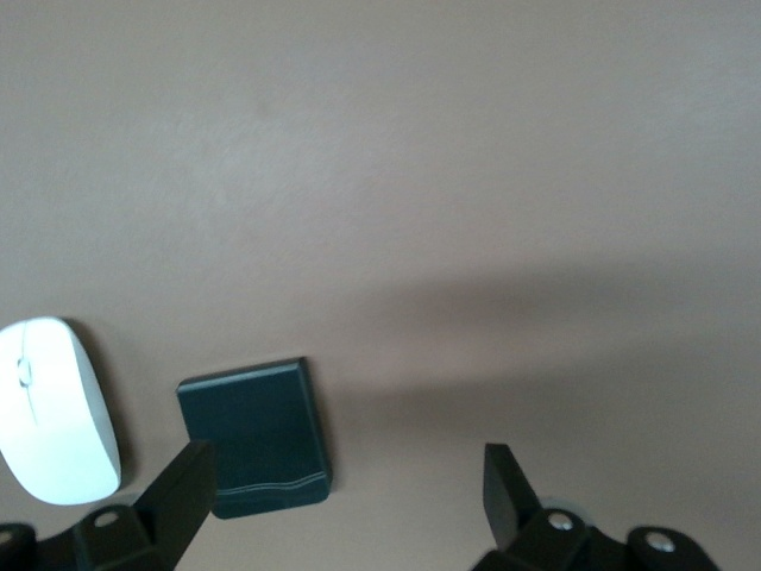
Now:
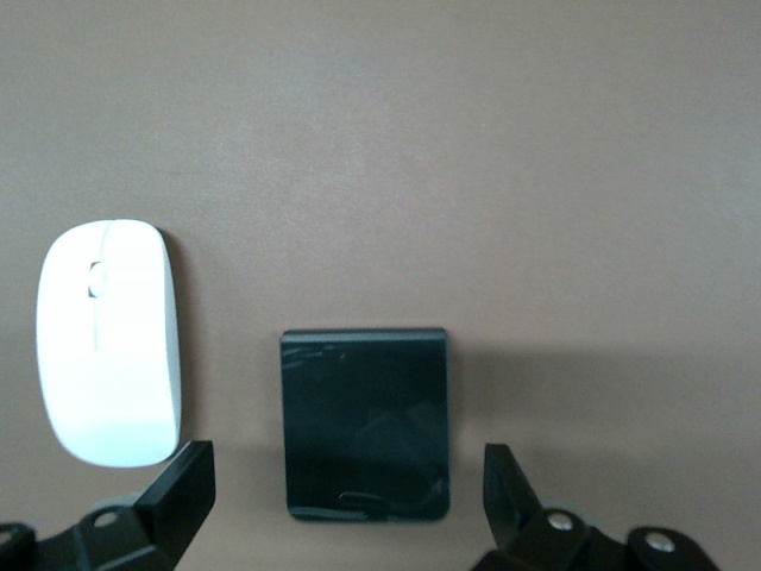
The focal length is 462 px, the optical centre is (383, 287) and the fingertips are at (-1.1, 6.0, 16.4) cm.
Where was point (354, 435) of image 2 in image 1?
[248, 450]
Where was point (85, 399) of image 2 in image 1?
[38, 460]
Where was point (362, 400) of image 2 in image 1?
[248, 424]
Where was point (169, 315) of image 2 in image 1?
[88, 386]
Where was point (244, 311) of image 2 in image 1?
[149, 369]
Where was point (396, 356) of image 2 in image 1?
[266, 387]
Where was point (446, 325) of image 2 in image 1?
[306, 353]
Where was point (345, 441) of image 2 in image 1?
[242, 456]
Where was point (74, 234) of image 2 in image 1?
out of view
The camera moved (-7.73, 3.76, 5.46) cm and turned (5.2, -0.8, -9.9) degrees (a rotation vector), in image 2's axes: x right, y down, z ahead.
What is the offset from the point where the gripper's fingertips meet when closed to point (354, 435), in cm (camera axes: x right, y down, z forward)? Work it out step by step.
Match in image 1: (248, 450)
Lens distortion: small
Corrected for the turn = (248, 450) rotated by (-5.2, 0.8, 9.9) degrees = (220, 471)
Shift in x = 220 - 354 = -134 px
Pixels from centre = 220 - 383 = -163 px
Depth = (focal length * move right - pixels from centre * move ahead) / shift = (462 * (-7.73) - (-163) * 5.46) / (-134) = (-3571.26 - (-889.98)) / (-134) = -2681.28 / (-134) = 20.0 cm
Right of the camera = (x - centre x) * depth / focal length = (354 - 383) * 20.0 / 462 = -1.3 cm
Down from the camera = (y - centre y) * depth / focal length = (435 - 287) * 20.0 / 462 = 6.4 cm
Offset = (right, down, depth) - fingertips = (-1.3, 6.4, 20.0) - (-1.1, 6.0, 16.4) = (-0.2, 0.4, 3.6) cm
Between the fingers? no
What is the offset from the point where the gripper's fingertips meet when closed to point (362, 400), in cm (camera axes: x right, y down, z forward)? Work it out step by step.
Match in image 1: (248, 424)
Lens distortion: small
Corrected for the turn = (248, 424) rotated by (-5.2, 0.8, 9.9) degrees = (225, 444)
Shift in x = 225 - 362 = -137 px
Pixels from centre = 225 - 383 = -158 px
Depth = (focal length * move right - pixels from centre * move ahead) / shift = (462 * (-7.73) - (-158) * 5.46) / (-137) = (-3571.26 - (-862.68)) / (-137) = -2708.58 / (-137) = 19.8 cm
Right of the camera = (x - centre x) * depth / focal length = (362 - 383) * 19.8 / 462 = -0.9 cm
Down from the camera = (y - centre y) * depth / focal length = (400 - 287) * 19.8 / 462 = 4.8 cm
Offset = (right, down, depth) - fingertips = (-0.9, 4.8, 19.8) - (-1.1, 6.0, 16.4) = (0.2, -1.2, 3.4) cm
Between the fingers? no
